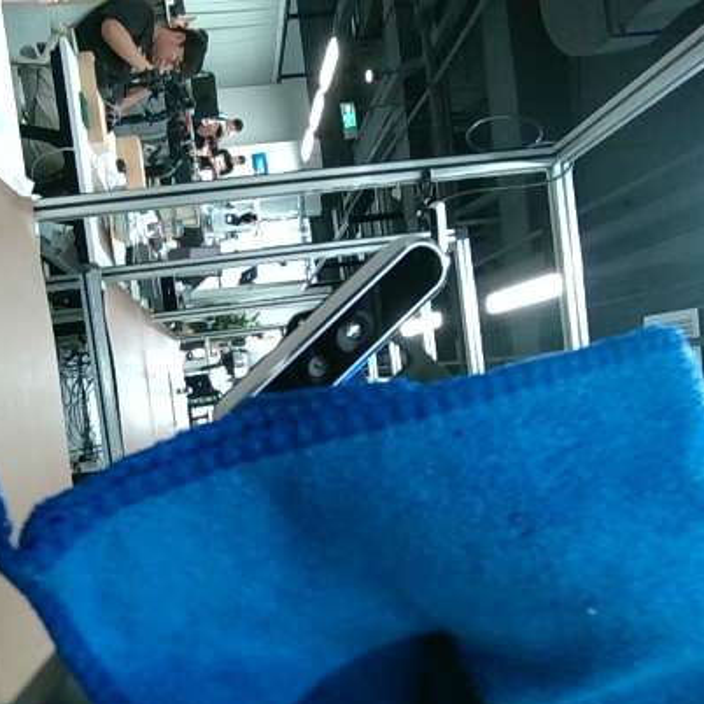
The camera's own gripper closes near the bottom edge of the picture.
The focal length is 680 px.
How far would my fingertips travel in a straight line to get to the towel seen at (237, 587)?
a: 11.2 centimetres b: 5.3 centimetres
b
